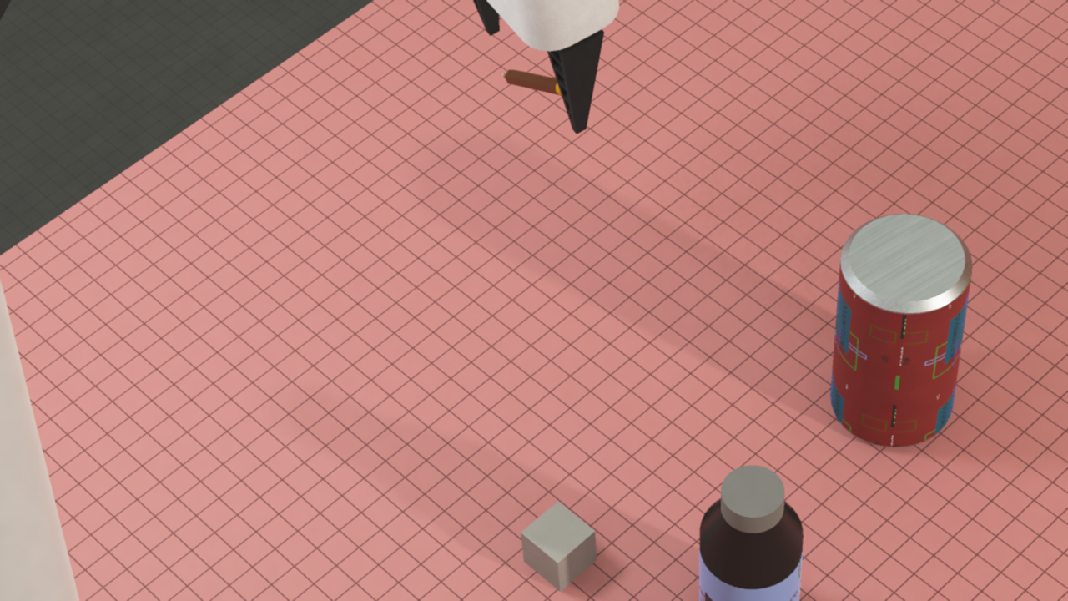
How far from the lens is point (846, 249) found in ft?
3.868

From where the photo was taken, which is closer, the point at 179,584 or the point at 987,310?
the point at 179,584

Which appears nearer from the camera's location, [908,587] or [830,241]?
[908,587]

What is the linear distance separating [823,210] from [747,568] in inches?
12.46

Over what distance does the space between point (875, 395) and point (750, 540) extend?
14.9 cm

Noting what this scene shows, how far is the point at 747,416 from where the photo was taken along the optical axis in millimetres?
1265

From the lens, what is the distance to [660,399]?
1276 mm

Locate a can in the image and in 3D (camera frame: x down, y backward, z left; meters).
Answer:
[899, 329], at (0.014, -1.165, -0.183)

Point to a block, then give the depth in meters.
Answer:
(559, 546), 1.186 meters

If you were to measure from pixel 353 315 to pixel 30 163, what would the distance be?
1.147 metres

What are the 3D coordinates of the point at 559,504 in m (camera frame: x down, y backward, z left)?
(0.105, -1.202, -0.013)

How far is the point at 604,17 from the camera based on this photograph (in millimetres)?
1107

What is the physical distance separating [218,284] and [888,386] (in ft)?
1.302

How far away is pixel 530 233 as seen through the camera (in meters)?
1.358

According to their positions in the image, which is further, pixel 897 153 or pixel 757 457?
pixel 897 153

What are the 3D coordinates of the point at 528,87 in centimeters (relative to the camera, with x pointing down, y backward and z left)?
(-11.2, -122.1, 0.3)

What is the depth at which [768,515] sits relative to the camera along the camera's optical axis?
1.087 metres

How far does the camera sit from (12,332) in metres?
0.821

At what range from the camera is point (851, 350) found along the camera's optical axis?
1.199 metres
